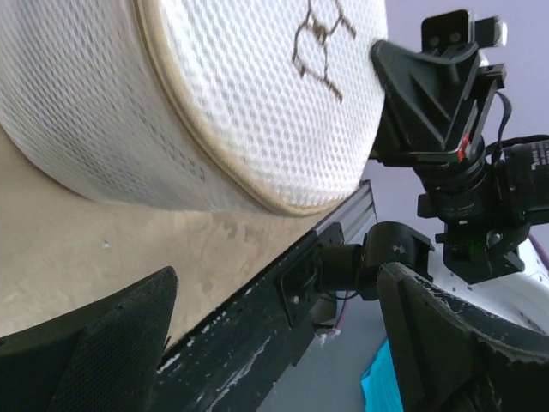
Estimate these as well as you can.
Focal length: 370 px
**Question:** Looking at this photo, is point (260, 366) or point (320, 206) farther from where the picture was taken? Use a full sentence.
**Answer:** In this photo, of point (260, 366) and point (320, 206), the more distant one is point (260, 366).

**Question:** Depth of point (377, 23) from the viewer? No need to be exact. Use a full sentence.
**Answer:** The estimated depth of point (377, 23) from the camera is 20 cm.

**Question:** Camera-to-point (461, 284) range? No need to be exact. Use a full sentence.
**Answer:** In camera coordinates, point (461, 284) has a depth of 41 cm.

**Question:** If you measured straight from point (320, 206) to point (241, 343) with a ruler, what would you get? No need to be exact. Use a full sentence.
**Answer:** As the crow flies, point (320, 206) to point (241, 343) is 25 cm.

**Question:** How far back from the lens is point (188, 205)? No need to be exact. Use a full sentence.
**Answer:** Point (188, 205) appears at a camera distance of 19 cm.

